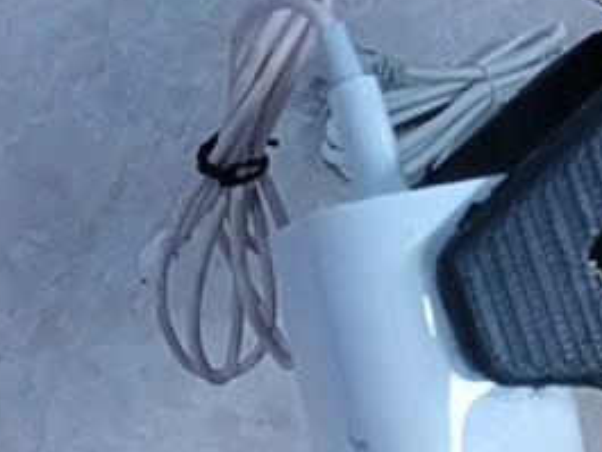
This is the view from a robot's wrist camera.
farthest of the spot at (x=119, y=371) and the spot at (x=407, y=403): spot at (x=119, y=371)
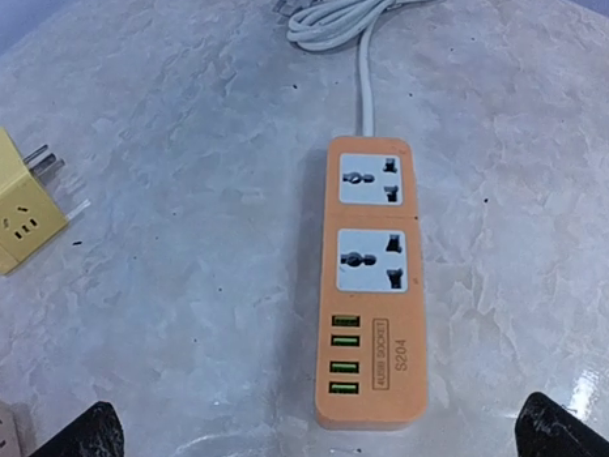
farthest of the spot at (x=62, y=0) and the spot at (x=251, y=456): spot at (x=62, y=0)
